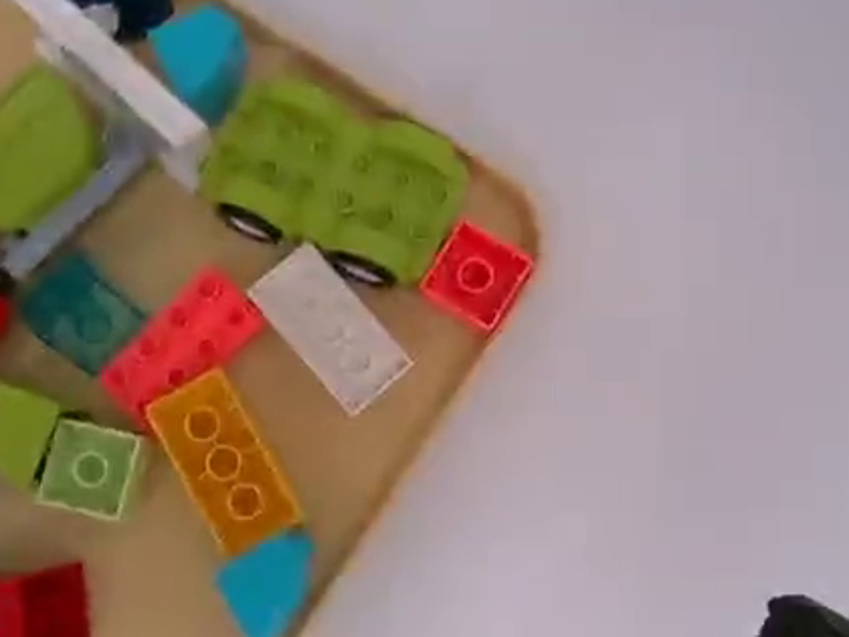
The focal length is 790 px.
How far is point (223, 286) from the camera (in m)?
0.31
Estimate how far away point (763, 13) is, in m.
0.34
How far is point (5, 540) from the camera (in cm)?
31.0
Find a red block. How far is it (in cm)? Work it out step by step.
Position in the image: (478, 274)
Opposite edges: (439, 253), (513, 297)
Size in the image = √((513 − 439)² + (297 − 253)²) = 86 px
Physical size ≈ 3.3 cm
Depth = focal length × physical size ÷ size in the image = 790 × 3.3 ÷ 86 = 30.3 cm
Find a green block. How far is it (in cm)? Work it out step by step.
Position in the image: (91, 460)
Opposite edges: (48, 458), (132, 480)
Size in the image = √((132 − 48)² + (480 − 458)²) = 87 px
Physical size ≈ 3.1 cm
Depth = focal length × physical size ÷ size in the image = 790 × 3.1 ÷ 87 = 28.1 cm
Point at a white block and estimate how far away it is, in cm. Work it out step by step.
Position in the image: (304, 298)
Opposite edges: (277, 266), (383, 391)
Size in the image = √((383 − 277)² + (391 − 266)²) = 164 px
Physical size ≈ 6.4 cm
Depth = focal length × physical size ÷ size in the image = 790 × 6.4 ÷ 164 = 30.8 cm
